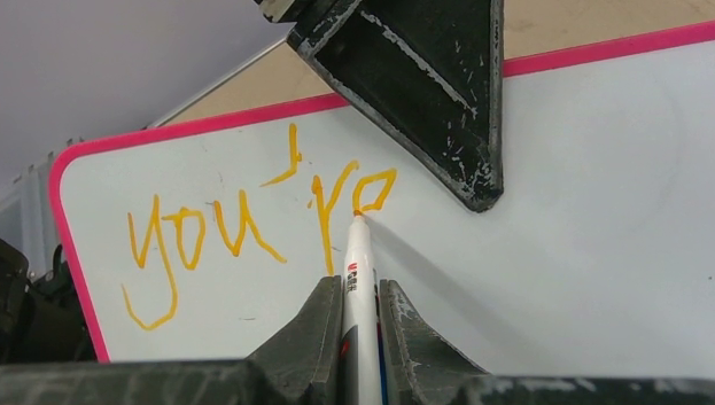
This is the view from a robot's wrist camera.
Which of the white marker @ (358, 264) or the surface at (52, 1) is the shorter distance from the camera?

The white marker @ (358, 264), I think.

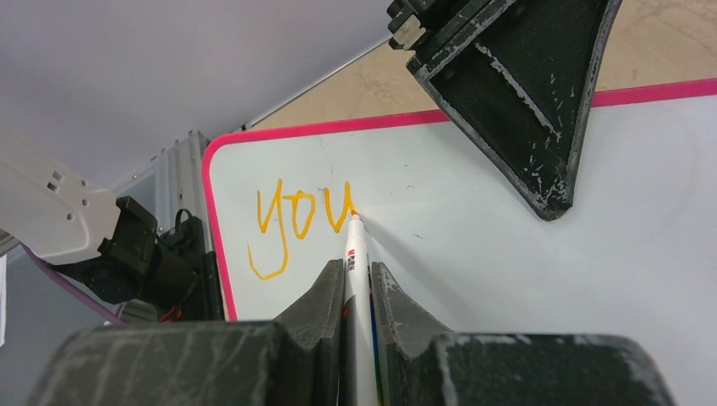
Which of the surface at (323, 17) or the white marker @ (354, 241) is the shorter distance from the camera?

The white marker @ (354, 241), I think.

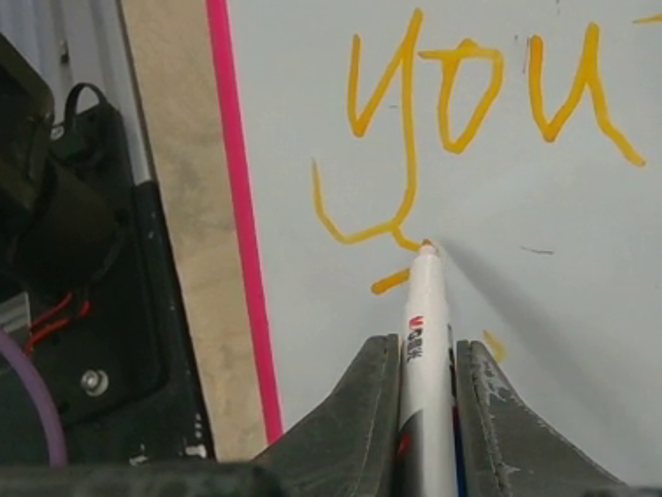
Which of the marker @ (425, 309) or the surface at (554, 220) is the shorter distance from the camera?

The marker @ (425, 309), I think.

